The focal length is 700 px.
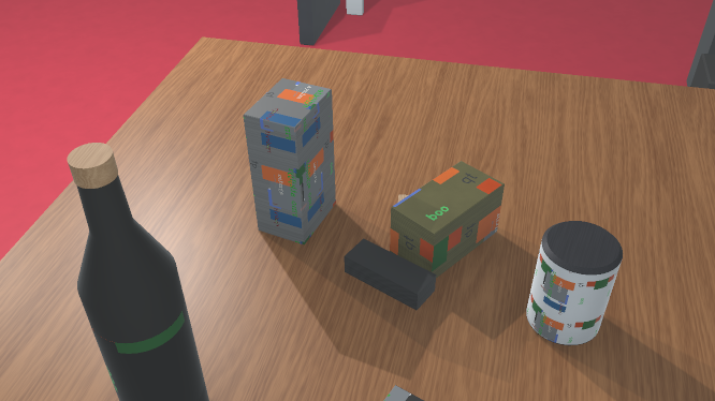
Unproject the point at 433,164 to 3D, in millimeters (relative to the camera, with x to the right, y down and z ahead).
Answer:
(103, -49, 958)

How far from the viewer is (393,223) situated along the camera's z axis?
787 millimetres

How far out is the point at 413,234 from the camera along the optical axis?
768 millimetres

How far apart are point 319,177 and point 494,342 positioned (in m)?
0.272

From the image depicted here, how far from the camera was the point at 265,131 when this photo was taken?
0.751 m

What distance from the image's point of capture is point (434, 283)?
768 mm

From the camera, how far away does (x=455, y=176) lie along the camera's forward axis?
816mm

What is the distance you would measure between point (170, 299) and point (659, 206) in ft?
2.069

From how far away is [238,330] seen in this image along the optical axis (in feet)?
2.412

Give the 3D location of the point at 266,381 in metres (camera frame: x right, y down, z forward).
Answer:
(-0.089, 0.178, 0.686)

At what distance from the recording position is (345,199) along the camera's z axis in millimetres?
901

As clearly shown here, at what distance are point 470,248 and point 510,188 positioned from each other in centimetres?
13.7

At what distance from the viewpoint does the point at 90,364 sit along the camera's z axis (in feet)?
2.303

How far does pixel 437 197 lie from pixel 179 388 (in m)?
0.350

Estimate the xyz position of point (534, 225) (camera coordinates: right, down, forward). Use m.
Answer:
(0.214, 0.031, 0.861)

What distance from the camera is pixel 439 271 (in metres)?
0.790
